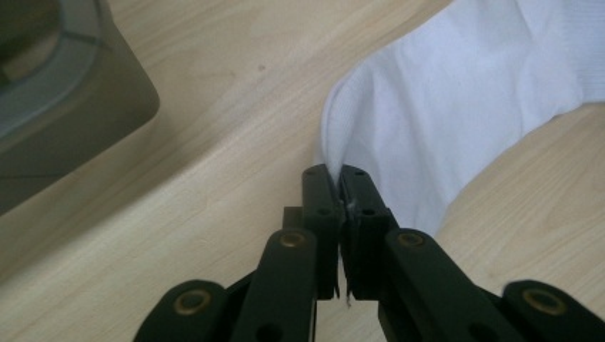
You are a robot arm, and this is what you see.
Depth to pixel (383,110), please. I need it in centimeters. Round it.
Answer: The depth is 17cm.
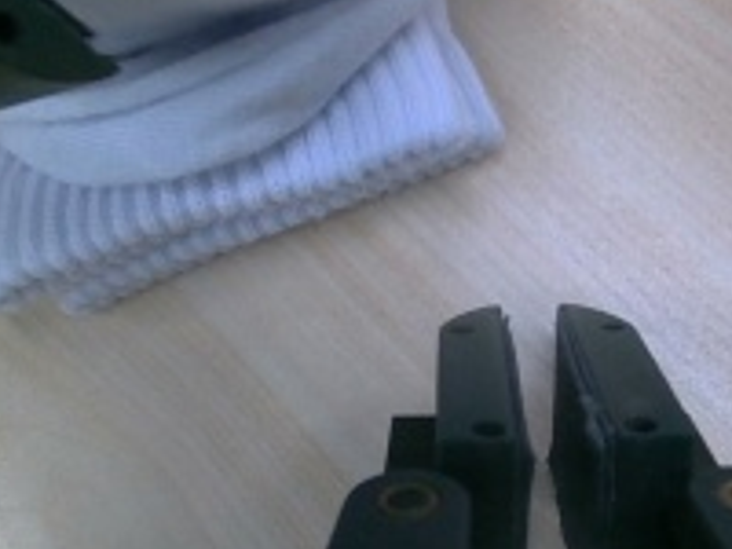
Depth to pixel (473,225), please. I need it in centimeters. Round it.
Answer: The depth is 12cm.
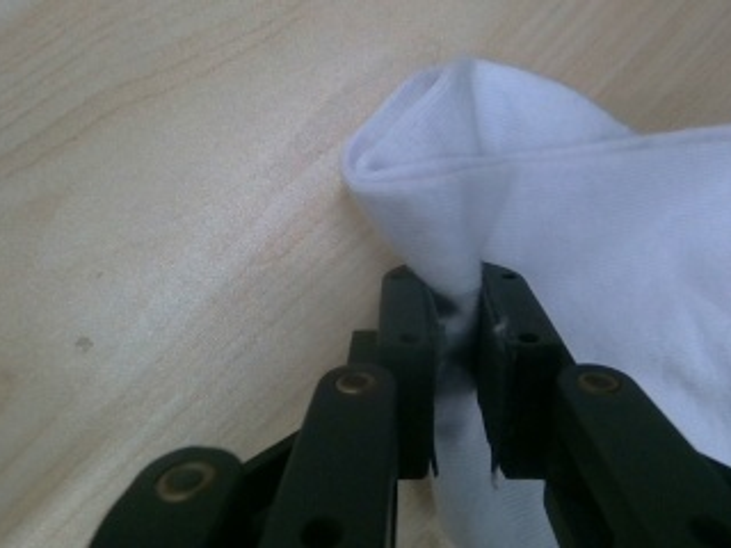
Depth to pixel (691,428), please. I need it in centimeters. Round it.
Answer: The depth is 10cm.
